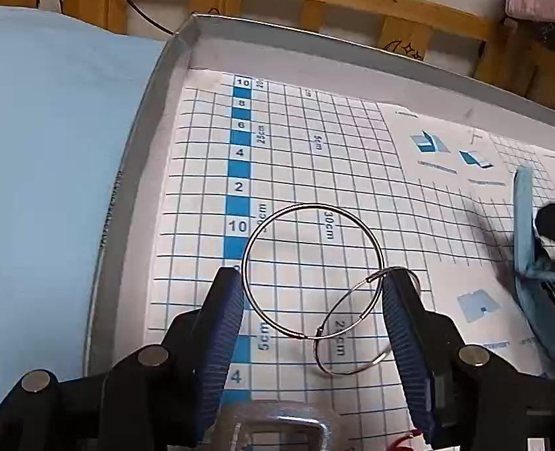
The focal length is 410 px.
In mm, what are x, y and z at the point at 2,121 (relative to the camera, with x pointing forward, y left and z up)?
(140, 118, 39)

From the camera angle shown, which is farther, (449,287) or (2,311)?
(449,287)

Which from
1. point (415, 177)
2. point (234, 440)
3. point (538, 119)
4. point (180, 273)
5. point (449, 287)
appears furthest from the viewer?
point (538, 119)

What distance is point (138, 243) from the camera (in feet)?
0.455

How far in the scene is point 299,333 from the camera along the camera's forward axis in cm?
14.3

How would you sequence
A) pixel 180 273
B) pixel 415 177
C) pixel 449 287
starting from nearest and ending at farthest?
1. pixel 180 273
2. pixel 449 287
3. pixel 415 177

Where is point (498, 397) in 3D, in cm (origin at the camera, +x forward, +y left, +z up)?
(6.3, -4.0, -3.4)

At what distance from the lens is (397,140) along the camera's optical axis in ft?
0.715

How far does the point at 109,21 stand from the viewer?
0.817 m

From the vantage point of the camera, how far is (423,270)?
0.172m

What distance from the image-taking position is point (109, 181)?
5.93 inches

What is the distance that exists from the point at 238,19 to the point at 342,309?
0.154 metres

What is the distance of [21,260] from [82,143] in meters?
0.056

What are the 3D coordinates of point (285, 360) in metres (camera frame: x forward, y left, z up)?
(0.137, -0.002, -0.047)

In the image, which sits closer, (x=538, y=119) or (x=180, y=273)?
(x=180, y=273)

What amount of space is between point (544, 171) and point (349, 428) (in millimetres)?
234

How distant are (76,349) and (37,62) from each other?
134 millimetres

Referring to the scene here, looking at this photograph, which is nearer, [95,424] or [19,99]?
[95,424]

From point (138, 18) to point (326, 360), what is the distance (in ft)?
3.135

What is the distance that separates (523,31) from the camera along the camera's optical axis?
74.3 cm

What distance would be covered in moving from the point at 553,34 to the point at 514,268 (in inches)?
30.44

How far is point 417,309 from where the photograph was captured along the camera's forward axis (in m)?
0.096

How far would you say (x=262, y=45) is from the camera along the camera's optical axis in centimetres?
20.7
